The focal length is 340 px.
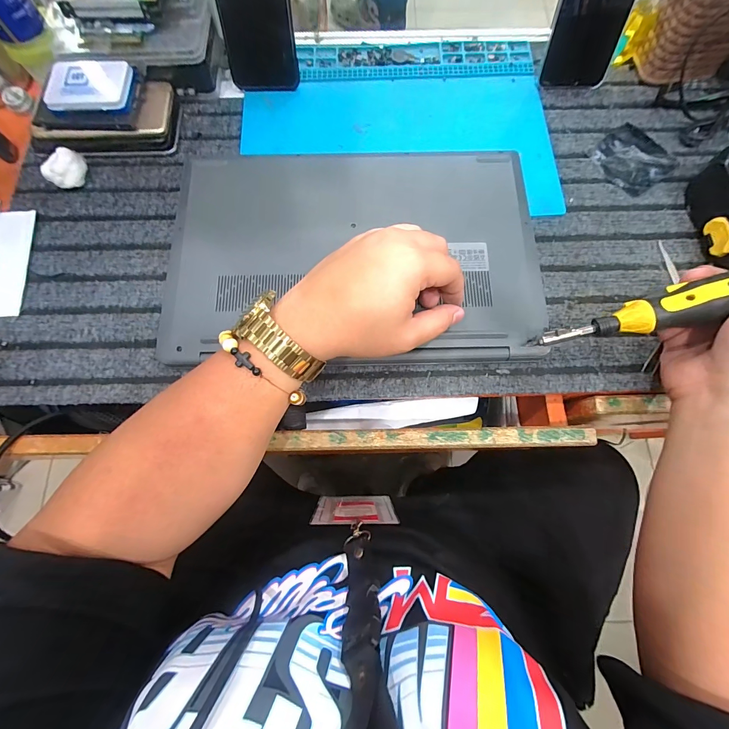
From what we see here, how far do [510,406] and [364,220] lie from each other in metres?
0.262

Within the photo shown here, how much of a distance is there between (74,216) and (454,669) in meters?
0.530

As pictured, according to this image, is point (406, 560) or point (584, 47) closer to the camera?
point (406, 560)

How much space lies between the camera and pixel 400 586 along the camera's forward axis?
0.300 metres

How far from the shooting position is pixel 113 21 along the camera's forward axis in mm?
345

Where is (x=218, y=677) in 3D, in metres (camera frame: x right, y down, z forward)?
(-0.088, 0.188, 0.204)

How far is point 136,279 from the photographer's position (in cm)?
34.4

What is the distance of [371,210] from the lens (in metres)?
0.340

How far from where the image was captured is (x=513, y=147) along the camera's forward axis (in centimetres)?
38.5

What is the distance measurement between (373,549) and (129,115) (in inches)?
19.68

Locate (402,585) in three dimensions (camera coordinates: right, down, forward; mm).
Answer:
(34, 196, 301)

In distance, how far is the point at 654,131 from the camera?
390 millimetres

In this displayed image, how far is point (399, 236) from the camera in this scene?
23.8 cm

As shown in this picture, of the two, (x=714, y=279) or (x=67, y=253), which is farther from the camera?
(x=67, y=253)

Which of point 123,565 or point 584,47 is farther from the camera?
point 584,47

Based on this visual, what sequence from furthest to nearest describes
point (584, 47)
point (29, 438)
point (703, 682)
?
point (584, 47)
point (29, 438)
point (703, 682)

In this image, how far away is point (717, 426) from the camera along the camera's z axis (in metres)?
0.241

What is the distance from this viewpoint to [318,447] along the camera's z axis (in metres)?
0.305

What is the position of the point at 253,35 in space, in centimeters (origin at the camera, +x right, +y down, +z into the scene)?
(-11.9, -35.4, 36.5)

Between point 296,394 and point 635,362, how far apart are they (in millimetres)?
314

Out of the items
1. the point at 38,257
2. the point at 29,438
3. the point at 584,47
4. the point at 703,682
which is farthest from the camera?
the point at 584,47

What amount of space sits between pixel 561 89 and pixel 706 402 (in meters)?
0.390

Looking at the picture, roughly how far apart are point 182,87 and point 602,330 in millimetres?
502
